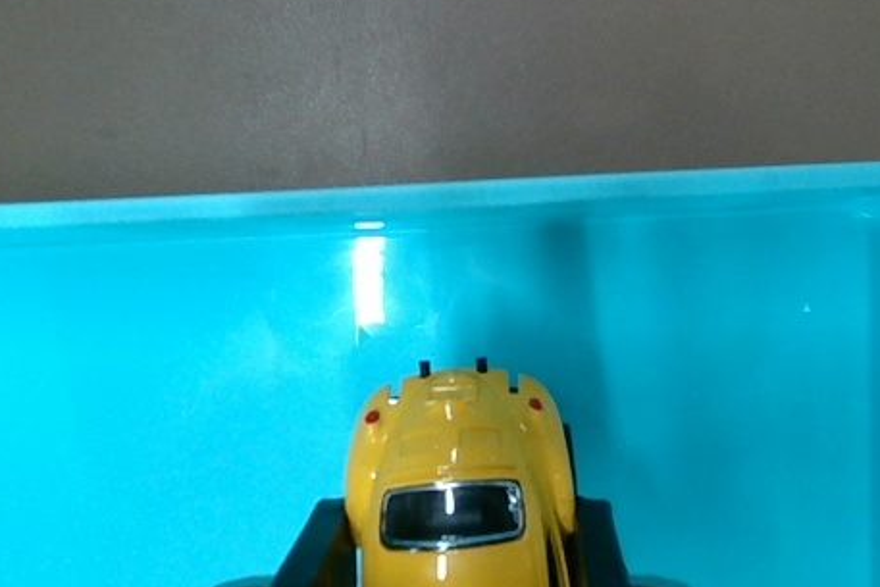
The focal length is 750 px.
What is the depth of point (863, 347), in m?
0.219
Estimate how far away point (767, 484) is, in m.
0.223
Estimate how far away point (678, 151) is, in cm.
21.8
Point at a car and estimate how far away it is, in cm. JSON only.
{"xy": [457, 530], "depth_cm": 13.2}
